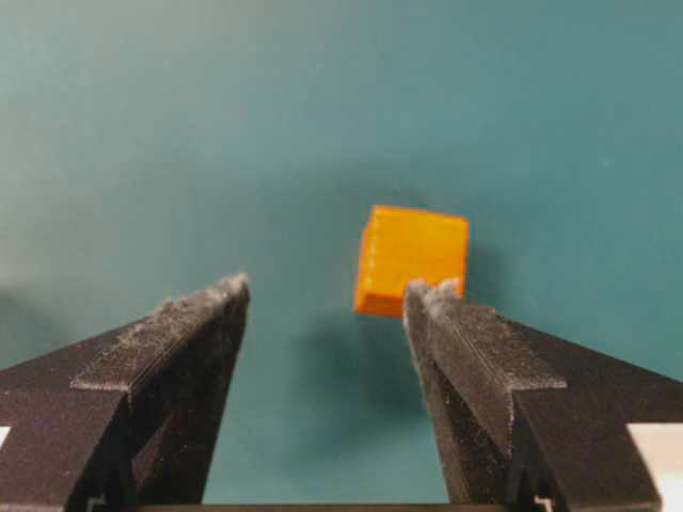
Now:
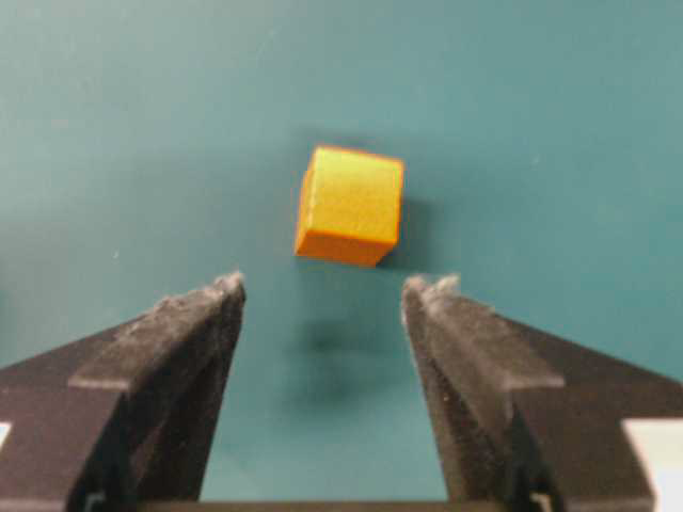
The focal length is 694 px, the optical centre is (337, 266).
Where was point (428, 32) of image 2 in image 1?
[478, 73]
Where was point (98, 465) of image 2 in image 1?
on the gripper
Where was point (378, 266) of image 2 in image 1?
hidden
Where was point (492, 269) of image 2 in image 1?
[563, 316]
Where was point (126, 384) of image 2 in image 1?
on the gripper
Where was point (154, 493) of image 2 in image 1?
on the gripper
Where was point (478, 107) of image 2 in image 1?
[536, 146]
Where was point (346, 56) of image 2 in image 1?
[395, 105]
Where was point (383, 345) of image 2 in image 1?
hidden
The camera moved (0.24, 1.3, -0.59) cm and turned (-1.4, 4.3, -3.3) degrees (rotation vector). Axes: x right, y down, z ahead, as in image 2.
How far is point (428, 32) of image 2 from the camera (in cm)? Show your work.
Match in image 1: (478, 73)
Lens distortion: small
With the camera's turn undone = (478, 73) rotated by (1.4, -4.3, 3.3) degrees = (437, 64)
Disparity in y = 64 - 32 = 32 px
Pixels from centre = 64 - 266 = -202 px
Depth = (focal length * move down - pixels from centre * move ahead) / disparity = (694 * 1.3 - (-202) * (-0.59)) / 32 = (902.2 - 119.18) / 32 = 783.02 / 32 = 24.5 cm
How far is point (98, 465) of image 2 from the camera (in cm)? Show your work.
Match in image 1: it moves with the camera, so can't triangulate
Depth by eye ~ 7.7 cm
